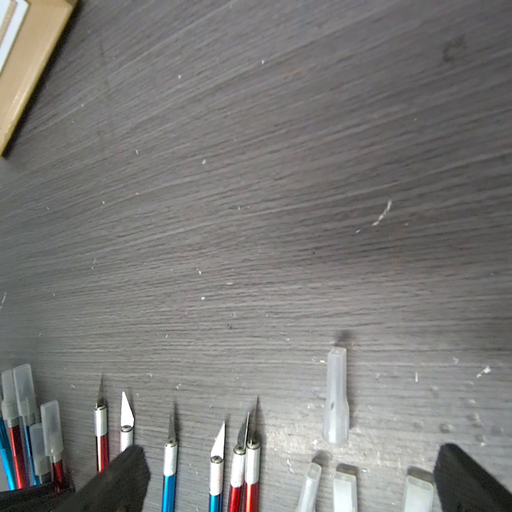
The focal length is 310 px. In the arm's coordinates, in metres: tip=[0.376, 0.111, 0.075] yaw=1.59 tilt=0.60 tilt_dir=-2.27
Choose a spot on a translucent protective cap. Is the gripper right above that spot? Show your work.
Translucent protective cap: pixel (335, 419)
Spot straight below the gripper: (359, 384)
Gap right in the image ≈ -0.008 m
Gap up in the image ≈ -0.013 m
Image right, in the arm's axes = (cos(yaw), sin(yaw)) = (cos(1.59), sin(1.59)) = (-0.019, 1.000)
Image up, in the arm's axes = (-sin(yaw), cos(yaw)) = (-1.000, -0.019)
Move = gap right × image right + gap up × image up = -0.008 × (-0.019, 1.000) + (-0.013) × (-1.000, -0.019) = (0.013, -0.008) m
New position = tip + move = (0.376, 0.111) + (0.013, -0.008) = (0.389, 0.103) m
Length of the move = √(0.013² + (-0.008)²) = 0.015 m
Lined up (within 0.02 m)? 0.015 < 0.02, so yes
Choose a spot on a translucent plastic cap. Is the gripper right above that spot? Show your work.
Translucent plastic cap: pixel (50, 421)
Spot straight below the gripper: (359, 384)
Gap right in the image ≈ -0.266 m
Gap up in the image ≈ -0.078 m
Image right, in the arm's axes = (cos(yaw), sin(yaw)) = (cos(1.59), sin(1.59)) = (-0.019, 1.000)
Image up, in the arm's axes = (-sin(yaw), cos(yaw)) = (-1.000, -0.019)
Move = gap right × image right + gap up × image up = -0.266 × (-0.019, 1.000) + (-0.078) × (-1.000, -0.019) = (0.083, -0.265) m
New position = tip + move = (0.376, 0.111) + (0.083, -0.265) = (0.459, -0.154) m
Length of the move = √(0.083² + (-0.265)²) = 0.278 m
Lined up (within 0.02 m)? 0.278 ≥ 0.02, so no
